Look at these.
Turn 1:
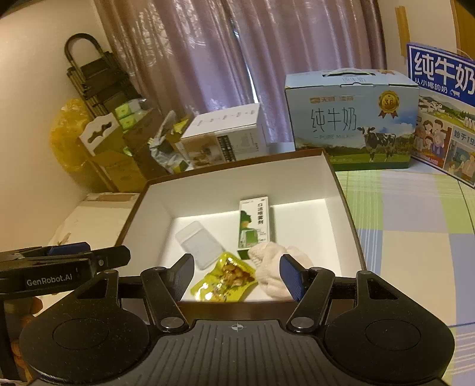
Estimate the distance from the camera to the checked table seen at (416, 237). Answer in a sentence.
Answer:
In camera coordinates, the checked table seen at (416, 237) has a depth of 292 mm.
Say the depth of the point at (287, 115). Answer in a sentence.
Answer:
Seen from the camera, the point at (287, 115) lies at a depth of 1386 mm.
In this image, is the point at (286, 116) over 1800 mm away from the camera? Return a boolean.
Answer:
false
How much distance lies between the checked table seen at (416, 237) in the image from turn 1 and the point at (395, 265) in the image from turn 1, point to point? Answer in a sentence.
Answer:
The estimated distance from the point at (395, 265) in the image from turn 1 to the checked table seen at (416, 237) in the image from turn 1 is 73 mm.
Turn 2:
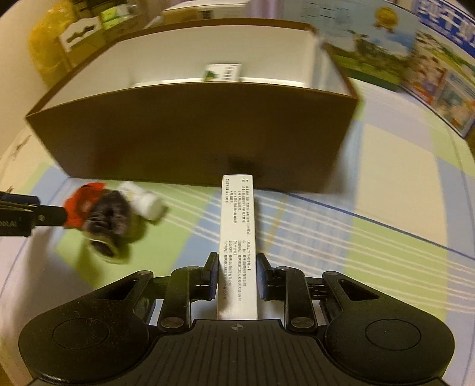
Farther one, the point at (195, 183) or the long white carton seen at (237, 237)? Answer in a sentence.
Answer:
For the point at (195, 183) versus the long white carton seen at (237, 237), the deeper object is the point at (195, 183).
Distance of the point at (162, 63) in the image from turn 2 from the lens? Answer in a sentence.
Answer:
The point at (162, 63) in the image from turn 2 sits 332 mm from the camera.
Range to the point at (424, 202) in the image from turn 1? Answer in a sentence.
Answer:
The camera is separated from the point at (424, 202) in the image from turn 1 by 329 mm.
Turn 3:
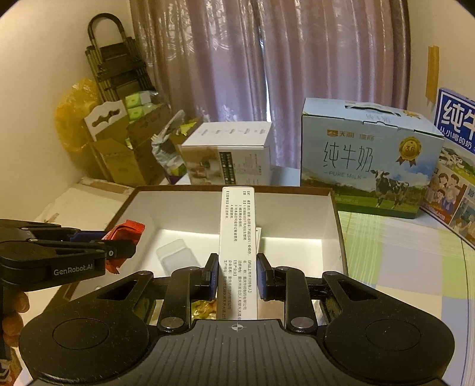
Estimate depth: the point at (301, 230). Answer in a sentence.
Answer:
The point at (301, 230) is at a depth of 379 mm.
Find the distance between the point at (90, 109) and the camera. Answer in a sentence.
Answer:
The point at (90, 109) sits 1066 mm from the camera.
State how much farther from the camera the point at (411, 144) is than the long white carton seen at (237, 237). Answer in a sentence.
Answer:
The distance from the camera to the point at (411, 144) minus the distance to the long white carton seen at (237, 237) comes out to 143 mm.
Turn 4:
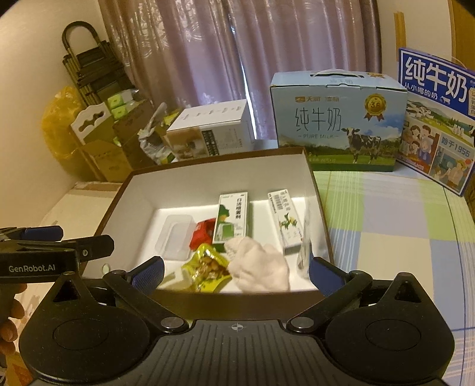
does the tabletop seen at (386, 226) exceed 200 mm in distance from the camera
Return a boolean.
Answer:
true
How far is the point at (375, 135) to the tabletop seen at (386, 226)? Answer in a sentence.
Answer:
Measured point to point, the point at (375, 135) and the tabletop seen at (386, 226) are 184 mm apart.
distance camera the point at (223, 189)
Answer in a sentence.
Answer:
The point at (223, 189) appears at a camera distance of 435 mm.
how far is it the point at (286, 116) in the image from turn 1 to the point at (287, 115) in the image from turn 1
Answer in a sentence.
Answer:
The Euclidean distance from the point at (286, 116) in the image from turn 1 to the point at (287, 115) in the image from turn 1 measures 12 mm.
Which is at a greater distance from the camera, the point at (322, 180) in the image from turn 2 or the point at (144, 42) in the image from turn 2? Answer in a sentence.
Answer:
Of the point at (322, 180) in the image from turn 2 and the point at (144, 42) in the image from turn 2, the more distant from the viewpoint is the point at (144, 42) in the image from turn 2.
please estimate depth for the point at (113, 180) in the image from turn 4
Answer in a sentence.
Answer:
The estimated depth of the point at (113, 180) in the image from turn 4 from the camera is 1182 mm.
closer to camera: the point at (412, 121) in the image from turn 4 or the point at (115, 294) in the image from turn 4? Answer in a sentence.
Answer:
Between the point at (412, 121) in the image from turn 4 and the point at (115, 294) in the image from turn 4, the one that comes first in depth is the point at (115, 294) in the image from turn 4.
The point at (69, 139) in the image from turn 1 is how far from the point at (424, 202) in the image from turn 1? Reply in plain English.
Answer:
Straight-line distance, the point at (424, 202) in the image from turn 1 to the point at (69, 139) in the image from turn 1: 1662 mm.
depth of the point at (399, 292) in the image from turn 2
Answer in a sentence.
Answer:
From the lens, the point at (399, 292) in the image from turn 2 is about 162 mm away.
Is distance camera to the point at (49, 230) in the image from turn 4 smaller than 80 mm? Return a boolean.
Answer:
false
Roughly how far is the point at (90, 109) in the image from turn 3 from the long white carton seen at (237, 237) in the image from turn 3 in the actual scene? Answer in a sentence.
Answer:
The point at (90, 109) in the image from turn 3 and the long white carton seen at (237, 237) in the image from turn 3 are 1441 mm apart.
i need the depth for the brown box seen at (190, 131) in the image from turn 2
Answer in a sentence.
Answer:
The camera sees the brown box seen at (190, 131) in the image from turn 2 at a depth of 170 mm.
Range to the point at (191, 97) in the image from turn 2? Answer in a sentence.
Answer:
Seen from the camera, the point at (191, 97) in the image from turn 2 lies at a depth of 142 mm.
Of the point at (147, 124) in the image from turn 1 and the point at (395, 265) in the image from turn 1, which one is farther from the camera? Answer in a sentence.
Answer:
Checking the point at (395, 265) in the image from turn 1 against the point at (147, 124) in the image from turn 1, the farther from the camera turns out to be the point at (147, 124) in the image from turn 1.
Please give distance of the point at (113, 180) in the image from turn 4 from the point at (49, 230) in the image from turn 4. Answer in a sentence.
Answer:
The straight-line distance between the point at (113, 180) in the image from turn 4 and the point at (49, 230) in the image from turn 4 is 1134 mm.
